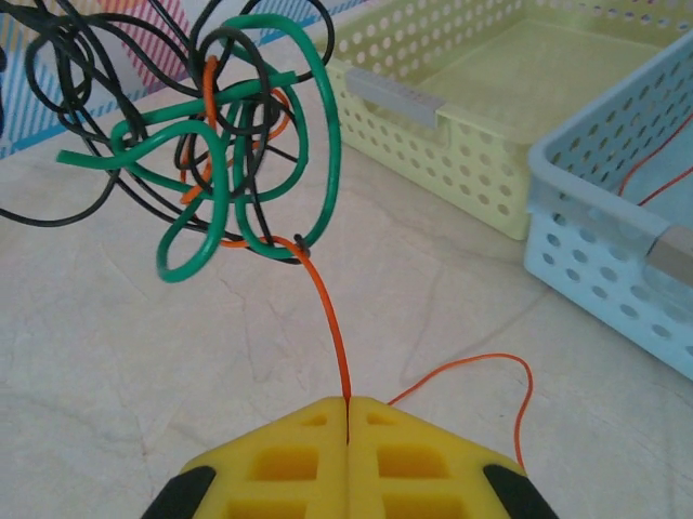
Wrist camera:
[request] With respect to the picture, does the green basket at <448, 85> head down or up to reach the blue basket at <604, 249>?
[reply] down
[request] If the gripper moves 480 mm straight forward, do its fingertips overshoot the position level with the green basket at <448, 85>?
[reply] yes
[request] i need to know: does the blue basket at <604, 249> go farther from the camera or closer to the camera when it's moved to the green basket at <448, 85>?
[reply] farther
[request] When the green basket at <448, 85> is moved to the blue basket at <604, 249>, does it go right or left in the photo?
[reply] right
